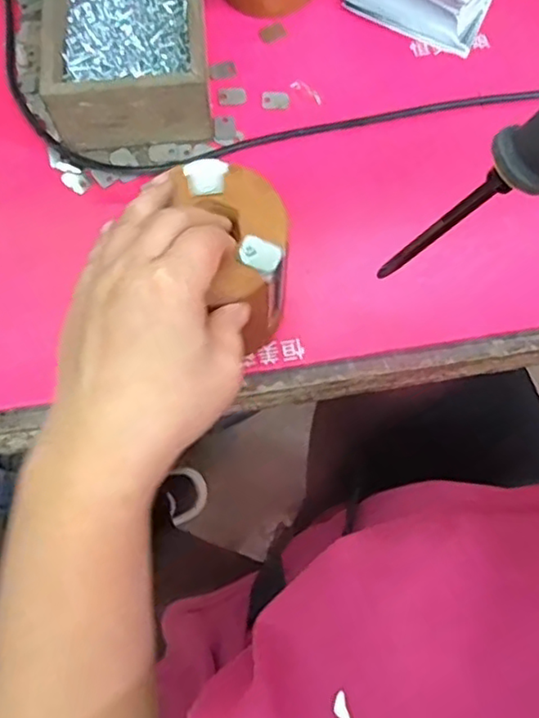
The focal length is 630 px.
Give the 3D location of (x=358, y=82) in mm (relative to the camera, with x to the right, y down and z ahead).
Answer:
(66, -206, 450)

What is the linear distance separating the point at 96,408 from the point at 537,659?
166 millimetres

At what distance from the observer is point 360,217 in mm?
422

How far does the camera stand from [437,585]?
243 millimetres

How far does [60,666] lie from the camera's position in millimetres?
225

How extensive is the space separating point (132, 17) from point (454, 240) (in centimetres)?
27.0

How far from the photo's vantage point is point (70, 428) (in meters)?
0.236

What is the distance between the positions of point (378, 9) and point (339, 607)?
41.9cm

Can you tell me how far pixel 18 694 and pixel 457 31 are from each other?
475 mm

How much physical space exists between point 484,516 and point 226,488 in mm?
799

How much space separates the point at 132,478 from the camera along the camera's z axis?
9.11 inches

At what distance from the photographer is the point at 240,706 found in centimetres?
21.7

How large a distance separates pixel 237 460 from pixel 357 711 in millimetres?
856

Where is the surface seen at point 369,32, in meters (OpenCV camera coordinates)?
(0.076, -0.249, 0.458)

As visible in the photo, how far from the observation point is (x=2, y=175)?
427mm

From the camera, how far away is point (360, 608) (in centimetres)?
23.9

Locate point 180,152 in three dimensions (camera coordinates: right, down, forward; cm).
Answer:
(-6.1, -14.5, 42.6)

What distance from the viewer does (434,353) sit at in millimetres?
396
